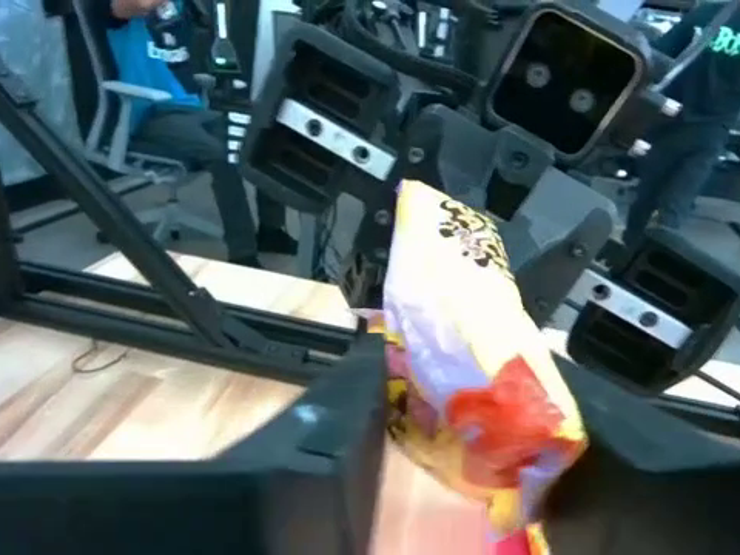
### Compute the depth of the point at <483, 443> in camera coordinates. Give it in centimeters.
Somewhere near 7.4 cm.

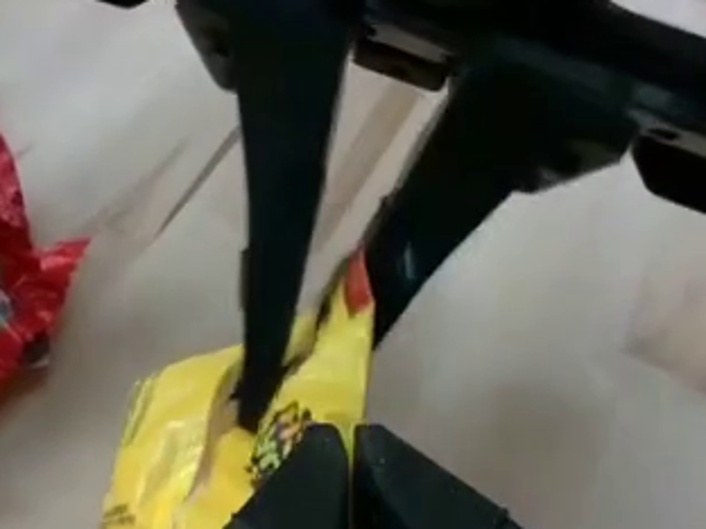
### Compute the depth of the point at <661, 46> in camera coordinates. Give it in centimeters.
Somewhere near 12.7 cm.

